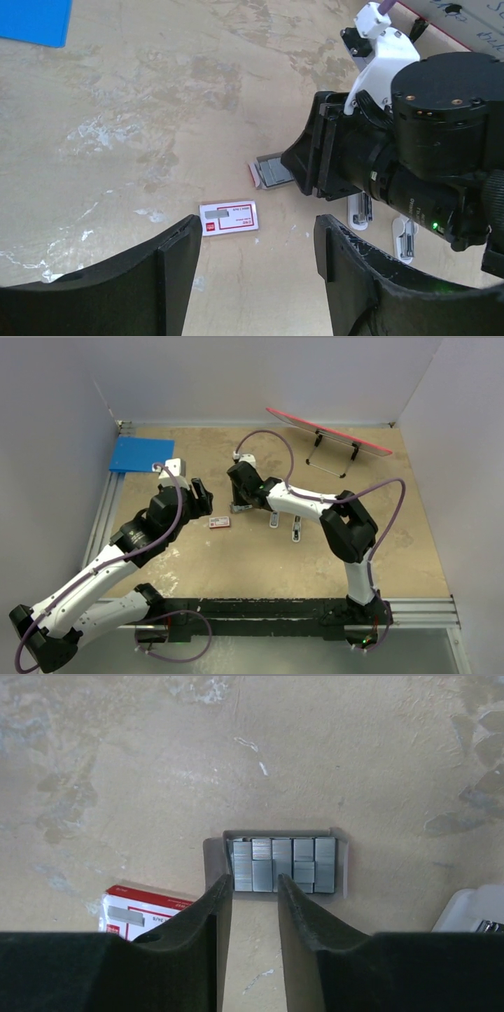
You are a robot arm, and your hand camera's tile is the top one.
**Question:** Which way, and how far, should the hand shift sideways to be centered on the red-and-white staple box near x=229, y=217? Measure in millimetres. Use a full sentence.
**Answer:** The left-right offset of the red-and-white staple box near x=229, y=217 with respect to the end effector is 50 millimetres to the left.

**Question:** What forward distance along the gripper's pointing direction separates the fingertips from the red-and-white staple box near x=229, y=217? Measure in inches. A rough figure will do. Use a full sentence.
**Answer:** Along the tool axis, the red-and-white staple box near x=229, y=217 sits beyond the tool tip by 5 inches.

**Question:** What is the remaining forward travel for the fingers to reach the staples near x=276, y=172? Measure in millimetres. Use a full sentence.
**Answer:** The forward offset of the staples near x=276, y=172 from the gripper's fingertips along the tool axis is 191 millimetres.

